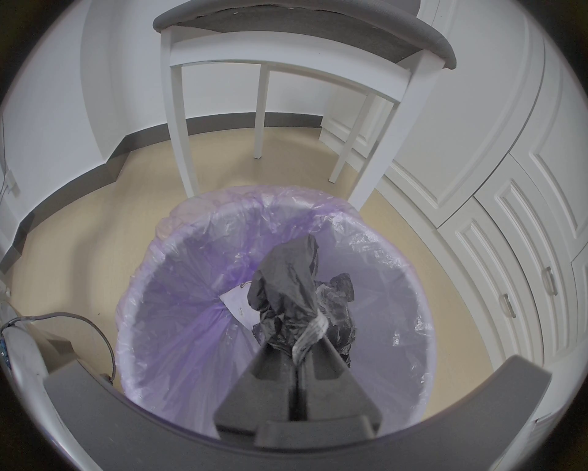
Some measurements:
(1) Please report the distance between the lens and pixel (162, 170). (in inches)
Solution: I'd estimate 19.0 in.
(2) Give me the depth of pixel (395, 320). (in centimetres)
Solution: I'd say 12.5 cm.
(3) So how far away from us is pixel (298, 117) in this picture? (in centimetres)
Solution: About 89.9 cm.
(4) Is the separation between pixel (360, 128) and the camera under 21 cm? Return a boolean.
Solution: False
